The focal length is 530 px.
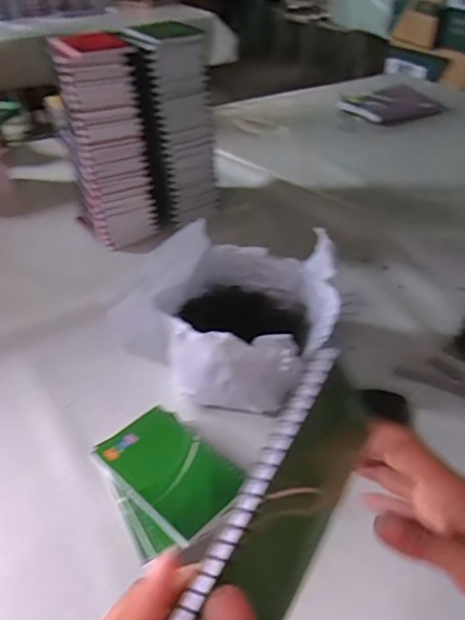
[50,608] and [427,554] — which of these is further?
[50,608]

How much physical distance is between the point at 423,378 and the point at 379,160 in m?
0.83

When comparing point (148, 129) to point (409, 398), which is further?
point (148, 129)

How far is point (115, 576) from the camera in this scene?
43.2 centimetres

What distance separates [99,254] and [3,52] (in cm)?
174.2

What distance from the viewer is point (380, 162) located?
1.28 m

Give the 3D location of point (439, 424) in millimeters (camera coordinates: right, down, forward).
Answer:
(214, 118, 550)

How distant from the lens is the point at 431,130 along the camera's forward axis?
4.052 feet

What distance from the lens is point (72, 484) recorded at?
0.50 metres

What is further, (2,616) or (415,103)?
(415,103)

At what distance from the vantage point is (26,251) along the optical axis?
2.701ft

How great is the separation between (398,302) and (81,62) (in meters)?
0.52

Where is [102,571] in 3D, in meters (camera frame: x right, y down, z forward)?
(-0.106, 0.213, 0.436)

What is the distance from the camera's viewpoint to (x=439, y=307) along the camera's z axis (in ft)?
2.28

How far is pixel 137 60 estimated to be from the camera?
72.3cm

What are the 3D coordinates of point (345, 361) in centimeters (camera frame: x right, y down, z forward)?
(13.0, 5.9, 61.0)

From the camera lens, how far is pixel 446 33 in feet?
5.84

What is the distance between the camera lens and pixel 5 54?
2.11 metres

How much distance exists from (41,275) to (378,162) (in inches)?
34.03

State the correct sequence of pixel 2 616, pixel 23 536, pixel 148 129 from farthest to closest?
pixel 148 129, pixel 23 536, pixel 2 616

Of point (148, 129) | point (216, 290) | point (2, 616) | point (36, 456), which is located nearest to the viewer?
point (2, 616)

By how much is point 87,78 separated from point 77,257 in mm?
252

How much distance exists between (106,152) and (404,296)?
0.46 m
